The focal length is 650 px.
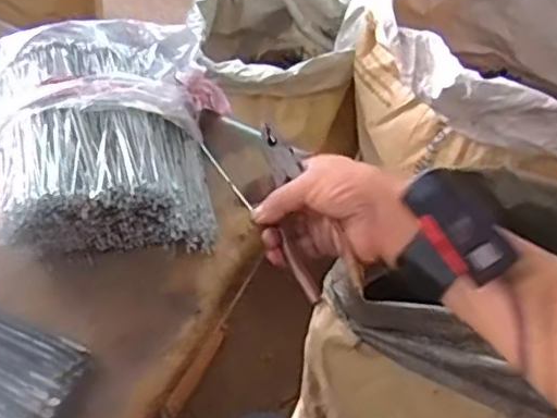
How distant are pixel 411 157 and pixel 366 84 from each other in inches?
4.49

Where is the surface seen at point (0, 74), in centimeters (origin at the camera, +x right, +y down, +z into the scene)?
(-24.3, -11.7, 53.4)

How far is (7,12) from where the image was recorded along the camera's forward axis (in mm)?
1075

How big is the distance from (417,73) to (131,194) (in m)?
0.407

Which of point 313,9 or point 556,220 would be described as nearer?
point 556,220

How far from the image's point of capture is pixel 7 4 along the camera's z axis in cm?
106.7

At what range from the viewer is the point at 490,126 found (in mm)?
737

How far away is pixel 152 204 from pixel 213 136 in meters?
0.170

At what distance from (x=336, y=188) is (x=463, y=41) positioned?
0.709 m

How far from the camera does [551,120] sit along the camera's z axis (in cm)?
69.9

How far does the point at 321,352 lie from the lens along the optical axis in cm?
65.6

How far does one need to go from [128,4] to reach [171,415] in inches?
45.10

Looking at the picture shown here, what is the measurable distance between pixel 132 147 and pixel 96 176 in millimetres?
43

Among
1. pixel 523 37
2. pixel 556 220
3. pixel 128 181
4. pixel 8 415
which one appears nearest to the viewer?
pixel 8 415

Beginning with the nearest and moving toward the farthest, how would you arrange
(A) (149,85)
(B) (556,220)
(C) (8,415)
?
(C) (8,415) < (A) (149,85) < (B) (556,220)

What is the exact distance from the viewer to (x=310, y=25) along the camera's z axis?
1.125 m

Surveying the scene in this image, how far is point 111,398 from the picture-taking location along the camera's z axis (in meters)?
0.467

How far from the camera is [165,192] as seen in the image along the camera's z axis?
0.490 m

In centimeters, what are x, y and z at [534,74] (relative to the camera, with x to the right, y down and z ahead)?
(38.5, -20.7, 102.8)

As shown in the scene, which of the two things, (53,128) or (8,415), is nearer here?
(8,415)

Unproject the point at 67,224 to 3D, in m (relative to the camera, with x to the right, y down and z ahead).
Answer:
(-0.156, 0.012, 0.468)

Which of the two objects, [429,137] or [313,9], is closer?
[429,137]

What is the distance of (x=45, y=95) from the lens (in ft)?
1.689
